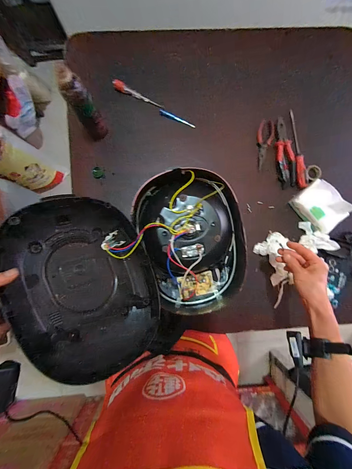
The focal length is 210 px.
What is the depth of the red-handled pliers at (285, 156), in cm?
65.1
